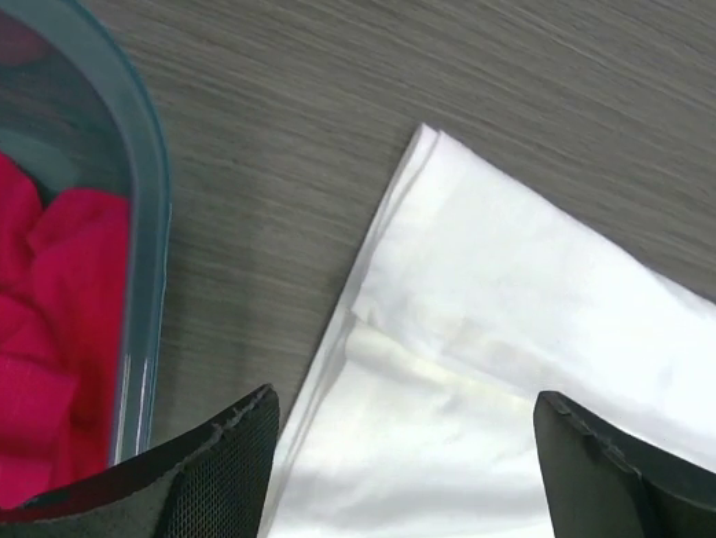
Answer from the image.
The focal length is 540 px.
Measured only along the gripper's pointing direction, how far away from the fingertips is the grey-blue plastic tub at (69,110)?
11.7 centimeters or so.
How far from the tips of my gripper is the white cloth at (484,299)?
15.4 centimeters away.
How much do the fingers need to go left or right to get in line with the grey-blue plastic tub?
Best guess: 13.2 centimeters to the left.
